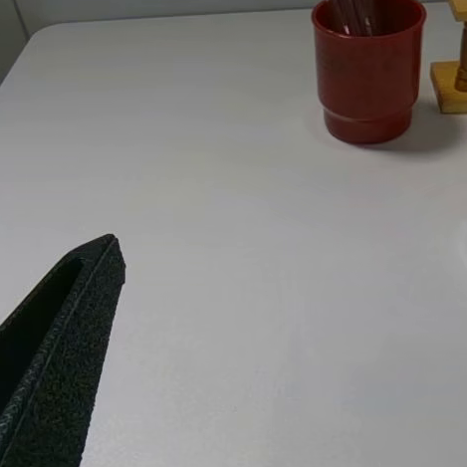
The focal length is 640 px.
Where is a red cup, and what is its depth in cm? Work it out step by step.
Pixel: (365, 65)
Edges: (317, 71), (420, 62)
Size in pixels = √((420 − 317)² + (71 − 62)²) = 103 px
Physical size ≈ 7.4 cm
Distance = focal length × physical size / size in pixels = 640 × 7.4 / 103 = 46.0 cm
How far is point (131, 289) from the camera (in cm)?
39.2
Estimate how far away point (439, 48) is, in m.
0.574
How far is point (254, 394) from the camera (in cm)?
33.5
